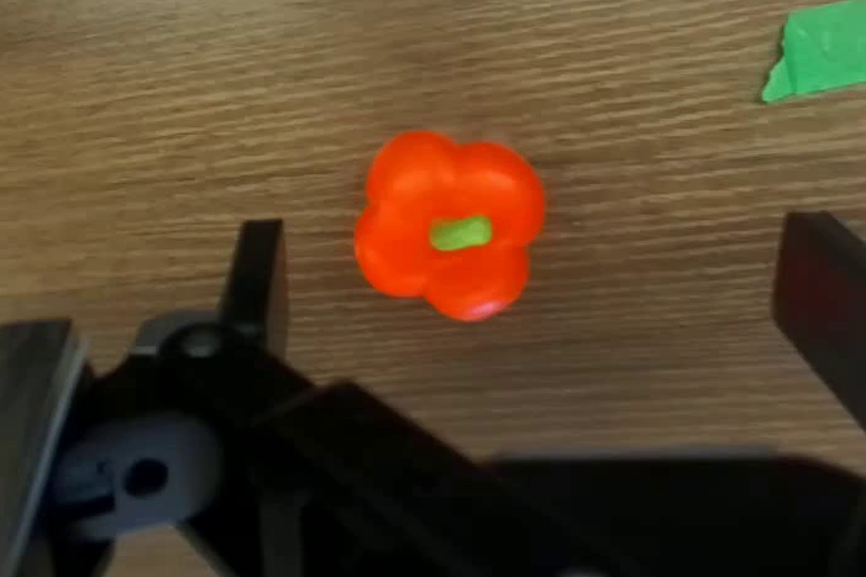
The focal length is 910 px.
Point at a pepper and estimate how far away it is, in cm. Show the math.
Location: (452, 216)
Opposite edges: (367, 203), (527, 243)
Apparent size = √((527 - 367)² + (243 - 203)²) = 165 px
Actual size ≈ 4.5 cm
Depth = focal length × actual size / apparent size = 910 × 4.5 / 165 = 24.8 cm
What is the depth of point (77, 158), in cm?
30.7
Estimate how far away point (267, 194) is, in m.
0.300
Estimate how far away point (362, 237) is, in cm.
25.2
